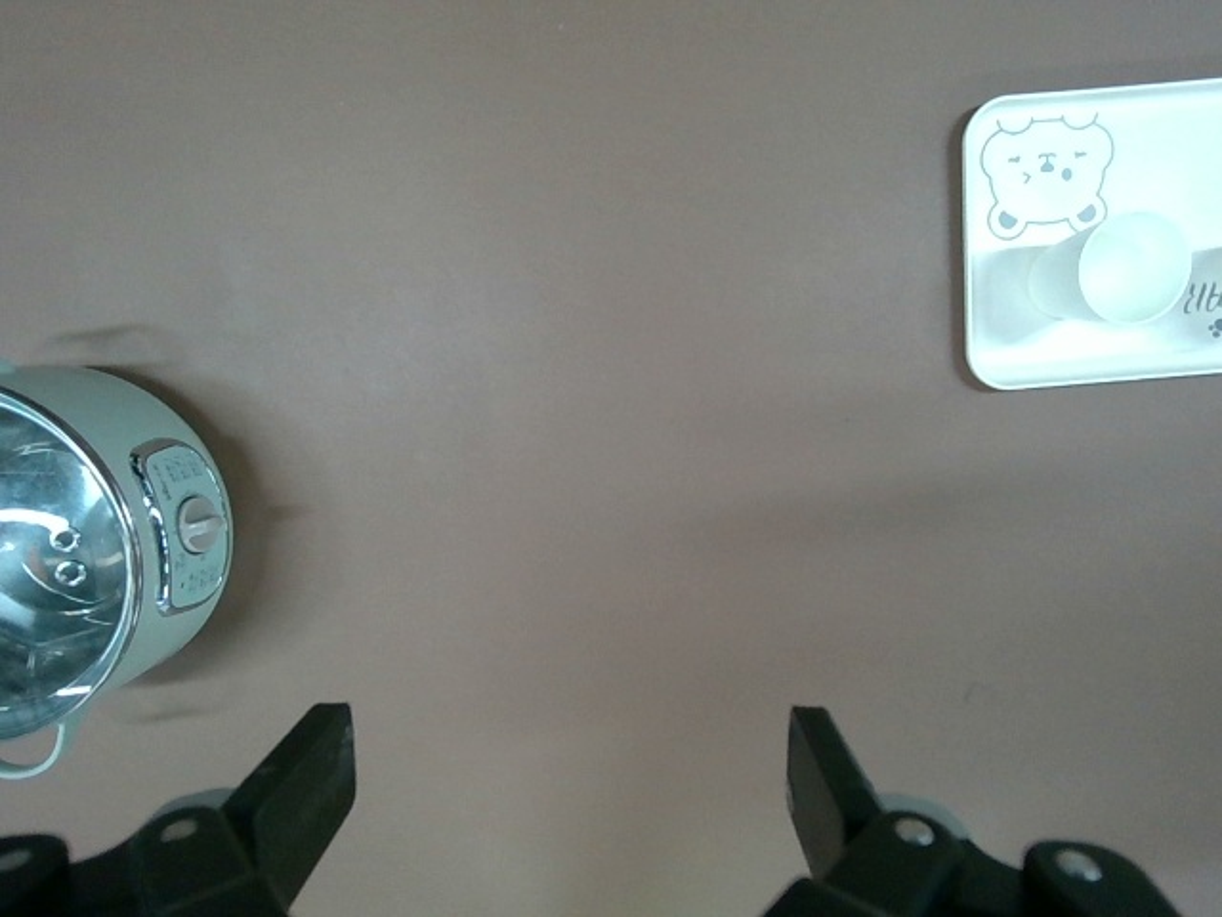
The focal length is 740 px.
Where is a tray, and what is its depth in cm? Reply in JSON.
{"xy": [991, 344], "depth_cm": 58.4}
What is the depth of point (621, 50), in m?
0.556
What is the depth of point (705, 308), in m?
0.581
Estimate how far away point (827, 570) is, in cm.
61.0
